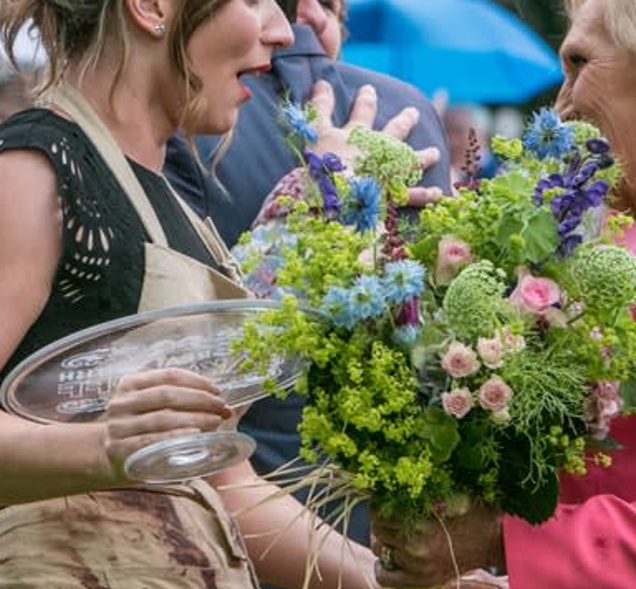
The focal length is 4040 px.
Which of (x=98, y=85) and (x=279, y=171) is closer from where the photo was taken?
(x=98, y=85)

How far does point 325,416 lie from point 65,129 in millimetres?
767

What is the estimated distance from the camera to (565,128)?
237 inches

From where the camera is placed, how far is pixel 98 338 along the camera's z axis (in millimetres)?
5700

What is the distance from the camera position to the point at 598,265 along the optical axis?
18.6 ft

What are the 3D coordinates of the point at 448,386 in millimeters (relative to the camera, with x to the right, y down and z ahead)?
(185, 131, 5751)

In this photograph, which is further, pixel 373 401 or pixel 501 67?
pixel 501 67

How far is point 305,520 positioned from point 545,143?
1407mm

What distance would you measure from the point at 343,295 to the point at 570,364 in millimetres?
361

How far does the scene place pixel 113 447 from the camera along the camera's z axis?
18.2 feet

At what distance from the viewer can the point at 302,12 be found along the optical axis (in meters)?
9.81

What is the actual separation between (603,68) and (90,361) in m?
1.31

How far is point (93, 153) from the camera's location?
249 inches

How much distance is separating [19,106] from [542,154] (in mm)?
11251

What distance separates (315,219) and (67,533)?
65cm

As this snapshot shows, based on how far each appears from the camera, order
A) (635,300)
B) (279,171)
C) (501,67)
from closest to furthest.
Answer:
1. (635,300)
2. (279,171)
3. (501,67)

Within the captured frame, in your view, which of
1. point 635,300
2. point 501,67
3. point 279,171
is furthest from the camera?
point 501,67

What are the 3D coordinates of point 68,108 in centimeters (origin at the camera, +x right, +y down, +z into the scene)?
(-40, -30, 646)

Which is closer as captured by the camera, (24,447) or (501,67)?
(24,447)

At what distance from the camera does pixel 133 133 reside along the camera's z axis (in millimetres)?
6649

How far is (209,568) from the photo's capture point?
20.8 ft

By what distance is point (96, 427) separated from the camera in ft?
18.6

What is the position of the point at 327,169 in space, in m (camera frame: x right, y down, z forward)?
(0.01, -0.19, 6.00)
